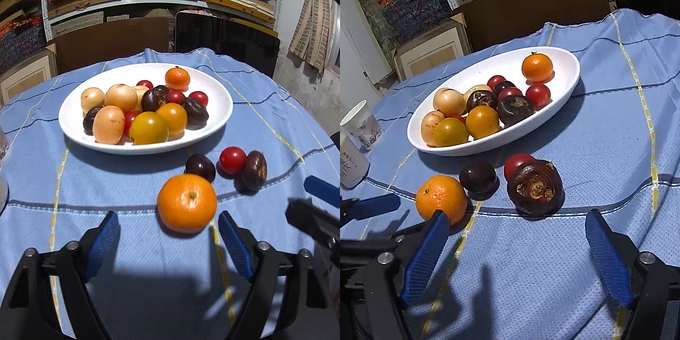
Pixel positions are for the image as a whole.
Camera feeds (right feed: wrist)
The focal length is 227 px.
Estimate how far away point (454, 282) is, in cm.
15.2
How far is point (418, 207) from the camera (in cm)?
18.1
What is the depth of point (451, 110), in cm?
26.7
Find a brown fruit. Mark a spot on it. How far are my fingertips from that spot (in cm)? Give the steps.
Where the fingertips would meet: at (520, 216), depth ≈ 12.9 cm
Brown fruit: at (534, 188), depth ≈ 16.3 cm
Ahead = object depth - fingertip depth = 16.3 - 12.9 = 3.4 cm
Right of the fingertips ≈ 1.1 cm
Down from the fingertips ≈ -1.2 cm
Straight-line distance = √(ahead² + right² + down²) = √(3.4² + 1.1² + (-1.2)²) = 3.8 cm
